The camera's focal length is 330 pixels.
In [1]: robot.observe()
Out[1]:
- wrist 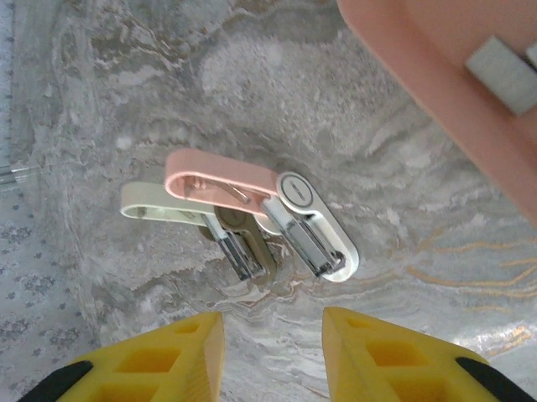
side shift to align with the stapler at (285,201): right 7 millimetres
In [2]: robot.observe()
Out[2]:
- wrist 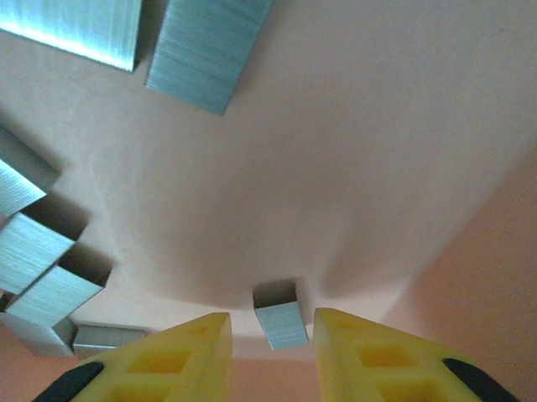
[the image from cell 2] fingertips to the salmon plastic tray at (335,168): right 13 millimetres, then up 49 millimetres, then back 5 millimetres
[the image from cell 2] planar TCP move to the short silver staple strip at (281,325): right 3 millimetres, then down 4 millimetres
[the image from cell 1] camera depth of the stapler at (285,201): 167 millimetres
